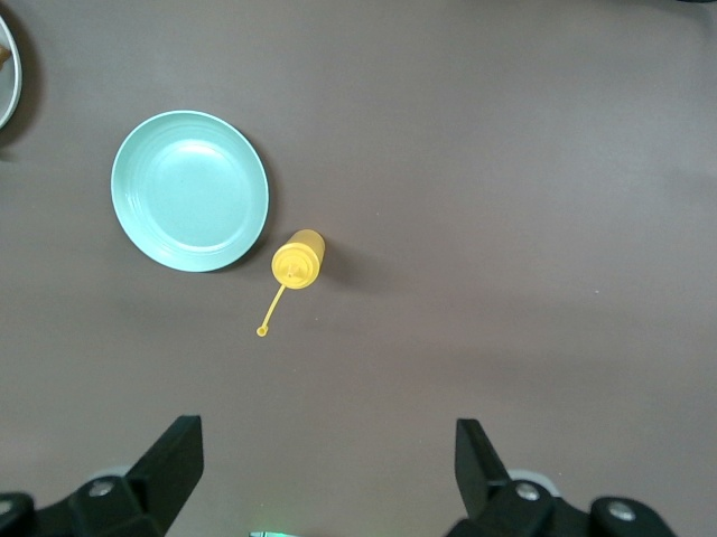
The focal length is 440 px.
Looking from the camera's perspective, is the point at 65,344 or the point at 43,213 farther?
the point at 65,344

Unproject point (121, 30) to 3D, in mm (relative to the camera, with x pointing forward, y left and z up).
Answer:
(525, 293, 294)

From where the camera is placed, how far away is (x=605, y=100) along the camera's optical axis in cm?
53.1

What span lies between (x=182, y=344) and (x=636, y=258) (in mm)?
630

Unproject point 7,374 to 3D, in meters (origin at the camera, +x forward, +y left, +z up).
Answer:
(0.622, 0.513, -0.151)

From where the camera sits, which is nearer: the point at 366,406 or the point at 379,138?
the point at 379,138

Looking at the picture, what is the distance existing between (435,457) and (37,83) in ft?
2.404

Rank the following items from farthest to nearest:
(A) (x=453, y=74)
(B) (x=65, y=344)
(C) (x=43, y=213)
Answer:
(B) (x=65, y=344) > (C) (x=43, y=213) > (A) (x=453, y=74)

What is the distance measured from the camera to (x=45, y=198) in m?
0.570

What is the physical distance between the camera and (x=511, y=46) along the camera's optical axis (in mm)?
520

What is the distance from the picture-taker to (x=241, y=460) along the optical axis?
2.114 ft

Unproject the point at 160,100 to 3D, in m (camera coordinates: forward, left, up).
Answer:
(0.541, 0.252, 0.214)

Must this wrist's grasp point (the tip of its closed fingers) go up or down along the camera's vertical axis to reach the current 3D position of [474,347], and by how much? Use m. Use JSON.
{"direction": "down", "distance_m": 0.047}

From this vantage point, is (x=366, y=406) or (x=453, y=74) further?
(x=366, y=406)

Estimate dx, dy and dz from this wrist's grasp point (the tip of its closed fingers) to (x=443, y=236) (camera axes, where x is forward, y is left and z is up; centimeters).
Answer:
(40.4, -11.8, 10.4)

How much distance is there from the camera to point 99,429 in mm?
638

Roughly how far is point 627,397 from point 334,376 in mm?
419

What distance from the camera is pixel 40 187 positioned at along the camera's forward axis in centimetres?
56.7

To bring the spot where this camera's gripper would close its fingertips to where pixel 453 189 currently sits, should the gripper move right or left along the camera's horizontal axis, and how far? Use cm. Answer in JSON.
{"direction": "right", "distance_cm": 12.8}

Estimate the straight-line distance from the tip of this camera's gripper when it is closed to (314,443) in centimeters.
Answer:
51.4

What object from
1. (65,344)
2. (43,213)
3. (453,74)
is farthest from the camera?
(65,344)

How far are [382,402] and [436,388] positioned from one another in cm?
7.9

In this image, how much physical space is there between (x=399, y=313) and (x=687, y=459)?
48.1 cm

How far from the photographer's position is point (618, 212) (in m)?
0.558

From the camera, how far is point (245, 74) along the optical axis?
0.533 metres

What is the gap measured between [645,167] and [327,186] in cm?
40.6

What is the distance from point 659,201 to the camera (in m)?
0.555
